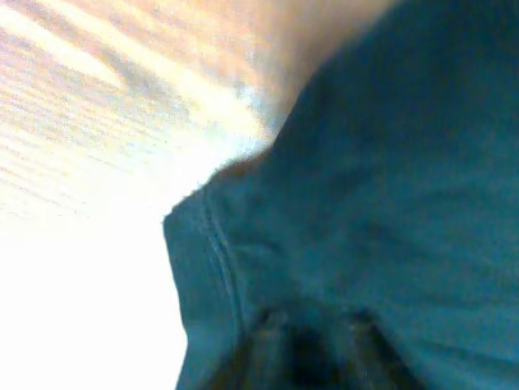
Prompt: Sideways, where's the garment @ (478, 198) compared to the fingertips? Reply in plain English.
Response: The lateral shift required before the jaws line up with the garment is 6.2cm to the right.

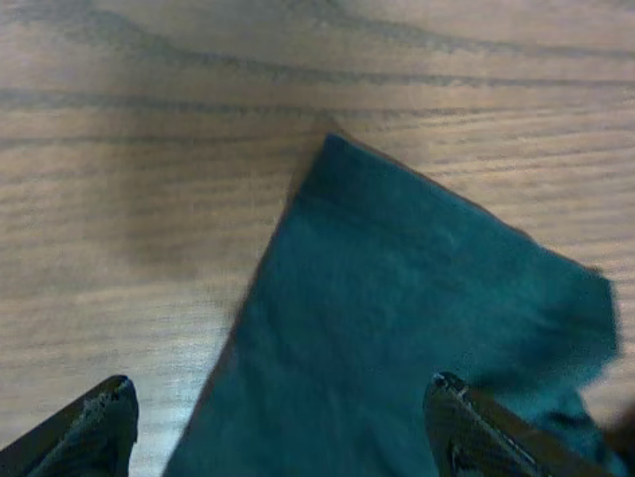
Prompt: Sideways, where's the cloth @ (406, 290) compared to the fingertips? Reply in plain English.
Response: The lateral shift required before the jaws line up with the cloth @ (406, 290) is 5.0cm to the right.

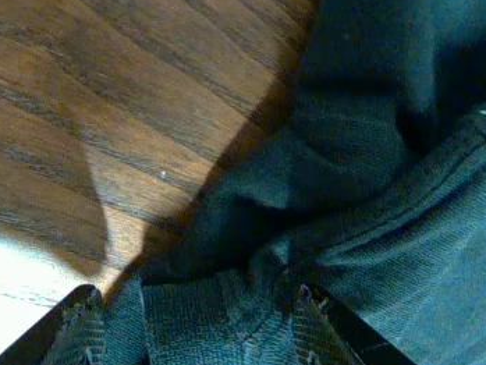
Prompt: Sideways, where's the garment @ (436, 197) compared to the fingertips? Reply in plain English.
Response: The lateral shift required before the jaws line up with the garment is 5.5cm to the right.

